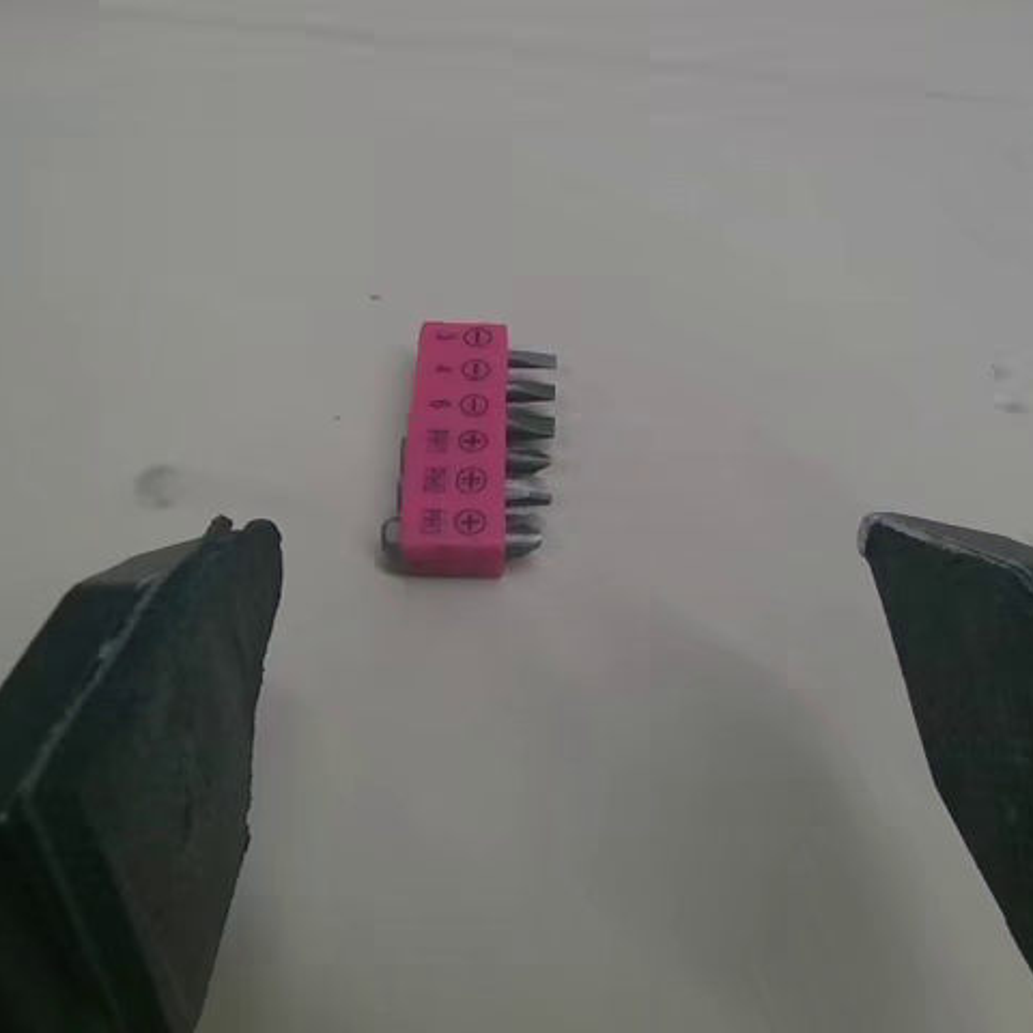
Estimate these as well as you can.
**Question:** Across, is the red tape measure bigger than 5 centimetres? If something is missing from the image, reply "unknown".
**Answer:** unknown

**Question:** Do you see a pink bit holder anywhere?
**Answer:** Yes.

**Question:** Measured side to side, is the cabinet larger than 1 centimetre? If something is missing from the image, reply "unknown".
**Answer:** unknown

